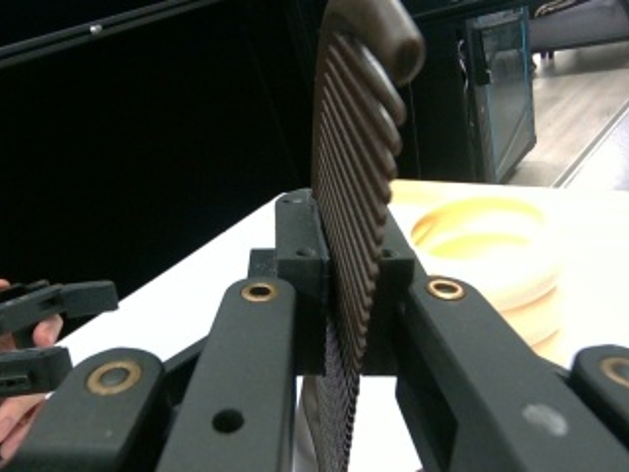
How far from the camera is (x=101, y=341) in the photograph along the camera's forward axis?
46.5 centimetres

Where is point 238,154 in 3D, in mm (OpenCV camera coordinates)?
(-249, -267, 1390)

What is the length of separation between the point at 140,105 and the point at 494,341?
1262 mm

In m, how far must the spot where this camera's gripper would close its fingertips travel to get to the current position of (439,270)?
0.144

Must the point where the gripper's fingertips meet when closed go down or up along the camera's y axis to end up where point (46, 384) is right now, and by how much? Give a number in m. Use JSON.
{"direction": "down", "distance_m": 0.073}

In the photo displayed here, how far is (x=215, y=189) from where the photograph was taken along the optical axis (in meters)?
1.356

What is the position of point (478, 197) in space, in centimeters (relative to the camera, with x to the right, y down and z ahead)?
(11.1, -2.6, 29.5)

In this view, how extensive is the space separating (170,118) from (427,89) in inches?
33.10

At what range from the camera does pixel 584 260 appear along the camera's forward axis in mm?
358

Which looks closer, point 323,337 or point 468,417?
point 468,417

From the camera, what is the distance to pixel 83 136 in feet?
3.541

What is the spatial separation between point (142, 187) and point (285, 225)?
1.214 metres

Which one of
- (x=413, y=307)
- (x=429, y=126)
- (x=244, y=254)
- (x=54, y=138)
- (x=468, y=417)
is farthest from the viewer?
(x=429, y=126)

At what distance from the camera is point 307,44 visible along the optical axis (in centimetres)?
139.4

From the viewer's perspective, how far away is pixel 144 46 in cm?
113.0

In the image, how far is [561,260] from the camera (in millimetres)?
239

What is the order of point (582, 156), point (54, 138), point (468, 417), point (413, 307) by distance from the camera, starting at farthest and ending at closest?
point (582, 156) > point (54, 138) > point (413, 307) > point (468, 417)

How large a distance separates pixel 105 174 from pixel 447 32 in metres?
1.152

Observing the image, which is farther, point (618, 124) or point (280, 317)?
point (618, 124)

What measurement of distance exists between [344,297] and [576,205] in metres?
0.470

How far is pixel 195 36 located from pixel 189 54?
0.181ft

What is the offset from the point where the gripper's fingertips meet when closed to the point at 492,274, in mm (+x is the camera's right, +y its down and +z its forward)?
(90, 14, 118)

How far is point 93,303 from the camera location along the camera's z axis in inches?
12.72

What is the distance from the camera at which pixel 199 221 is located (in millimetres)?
1339

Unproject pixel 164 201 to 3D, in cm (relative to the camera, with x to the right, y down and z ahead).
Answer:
(-44.8, -10.2, 125.2)

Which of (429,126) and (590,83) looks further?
(590,83)

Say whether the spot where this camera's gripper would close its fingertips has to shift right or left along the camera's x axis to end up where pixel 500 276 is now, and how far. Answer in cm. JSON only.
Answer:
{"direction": "right", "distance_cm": 9.4}
